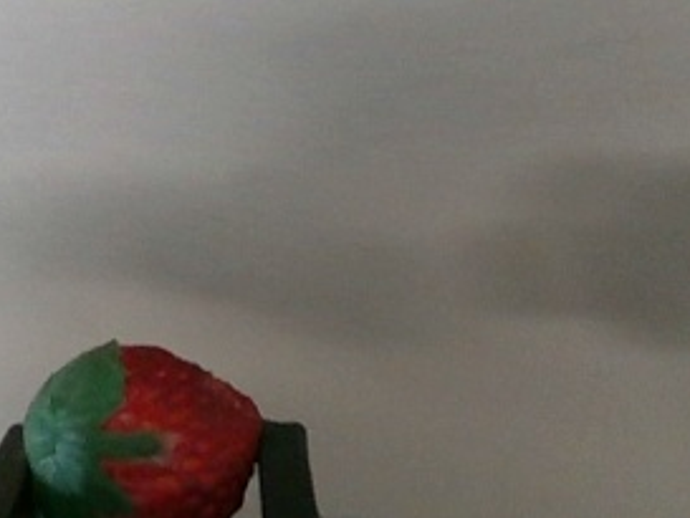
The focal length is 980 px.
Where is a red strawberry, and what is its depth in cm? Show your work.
Position in the image: (142, 453)
Edges: (27, 410), (238, 508)
Size in the image = sqrt((238 - 27)^2 + (508 - 410)^2) = 233 px
Physical size: about 3.3 cm
Depth = focal length * physical size / size in the image = 980 * 3.3 / 233 = 13.9 cm
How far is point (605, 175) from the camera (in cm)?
19.5
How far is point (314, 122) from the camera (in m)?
0.221
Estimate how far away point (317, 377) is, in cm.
25.0
